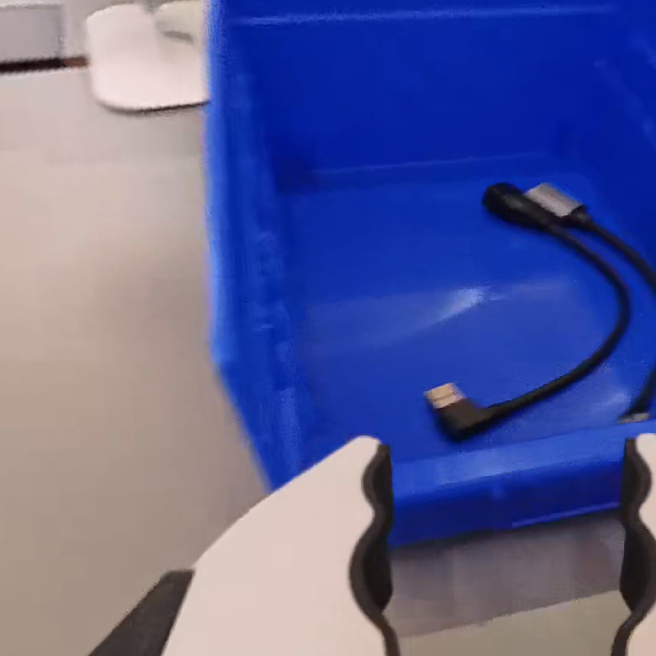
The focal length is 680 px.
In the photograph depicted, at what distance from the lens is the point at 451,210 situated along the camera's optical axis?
40.5cm

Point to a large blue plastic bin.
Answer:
(248, 245)

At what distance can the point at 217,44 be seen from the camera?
31.7 cm

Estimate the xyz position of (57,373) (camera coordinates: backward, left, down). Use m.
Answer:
(-0.338, 0.110, 0.026)

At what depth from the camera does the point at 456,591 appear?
8.78 inches

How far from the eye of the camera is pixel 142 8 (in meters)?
0.64

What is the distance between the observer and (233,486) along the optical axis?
276 millimetres

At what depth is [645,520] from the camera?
0.09m

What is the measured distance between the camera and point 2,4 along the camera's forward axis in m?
0.67

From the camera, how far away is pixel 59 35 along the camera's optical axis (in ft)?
2.03
